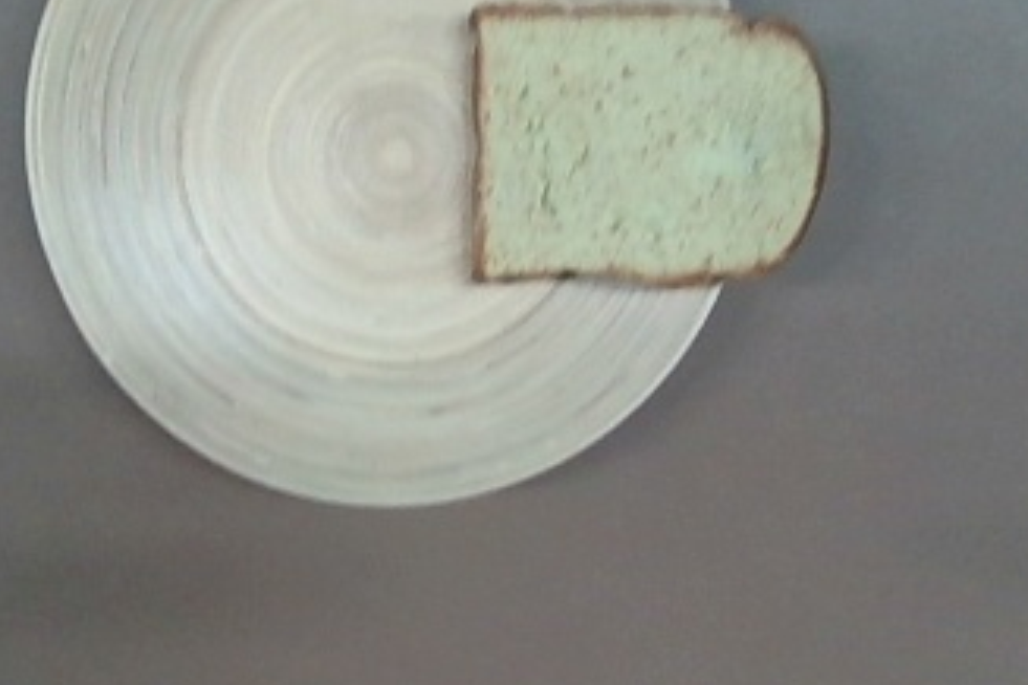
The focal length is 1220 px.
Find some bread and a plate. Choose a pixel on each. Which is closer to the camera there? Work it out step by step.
Bread: at (642, 146), depth ≈ 49.2 cm
Plate: at (322, 271), depth ≈ 54.5 cm
Comparison: 49.2 < 54.5
Closer to the camera: bread
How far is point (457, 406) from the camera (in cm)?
54.5
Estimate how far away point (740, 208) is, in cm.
48.6
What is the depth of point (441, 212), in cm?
54.1
